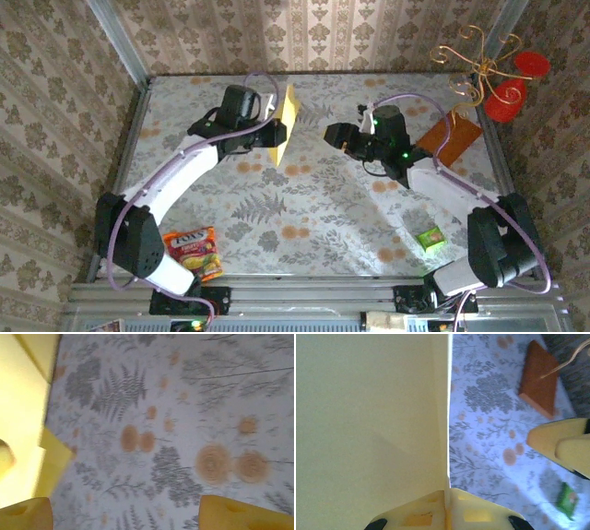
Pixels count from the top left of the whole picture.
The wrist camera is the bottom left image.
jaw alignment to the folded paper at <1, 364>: 0.072 meters to the left, then 0.026 meters up.
